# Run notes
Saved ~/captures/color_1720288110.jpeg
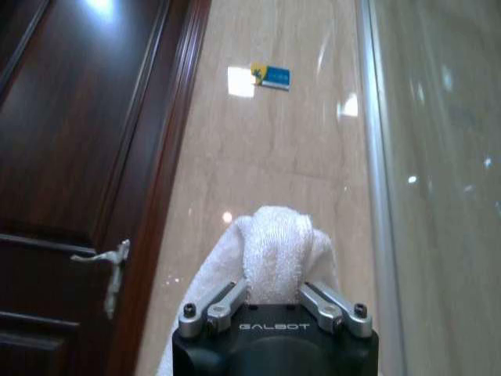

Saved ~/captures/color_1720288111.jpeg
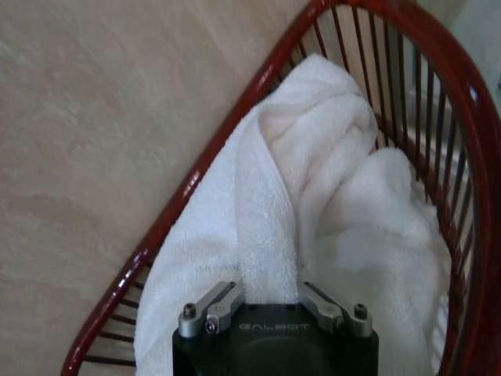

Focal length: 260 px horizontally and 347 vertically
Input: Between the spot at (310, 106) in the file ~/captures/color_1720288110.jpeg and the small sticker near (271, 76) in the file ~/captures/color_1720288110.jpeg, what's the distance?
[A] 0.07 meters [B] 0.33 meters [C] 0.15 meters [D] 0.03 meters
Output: C
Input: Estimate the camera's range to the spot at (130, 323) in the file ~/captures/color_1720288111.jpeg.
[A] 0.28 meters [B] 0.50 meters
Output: A
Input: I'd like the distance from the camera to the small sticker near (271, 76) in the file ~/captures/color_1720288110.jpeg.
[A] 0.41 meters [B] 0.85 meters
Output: B
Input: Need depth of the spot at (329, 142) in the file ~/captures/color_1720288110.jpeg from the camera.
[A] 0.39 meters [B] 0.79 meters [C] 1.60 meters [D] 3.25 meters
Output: B
